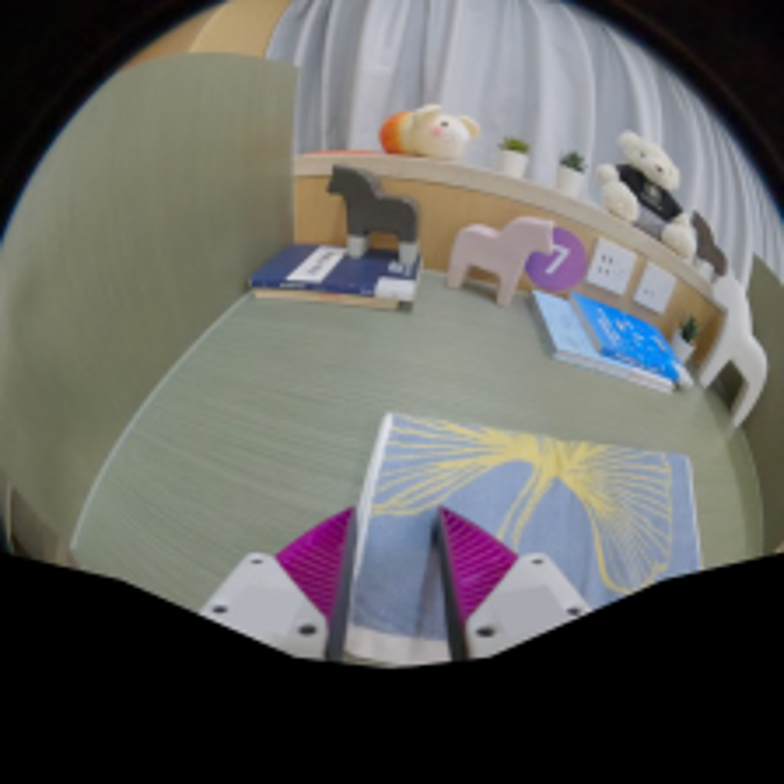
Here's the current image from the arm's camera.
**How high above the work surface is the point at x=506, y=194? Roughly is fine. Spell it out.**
Six inches

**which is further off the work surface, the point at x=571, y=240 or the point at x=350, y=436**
The point at x=571, y=240

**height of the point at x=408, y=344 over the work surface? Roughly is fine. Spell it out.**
Zero inches

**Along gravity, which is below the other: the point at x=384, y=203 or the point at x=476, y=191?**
The point at x=384, y=203

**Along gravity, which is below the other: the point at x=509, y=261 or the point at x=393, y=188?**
The point at x=509, y=261

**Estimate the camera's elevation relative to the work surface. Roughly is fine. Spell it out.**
Eight inches

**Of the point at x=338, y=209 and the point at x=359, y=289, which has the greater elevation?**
The point at x=338, y=209

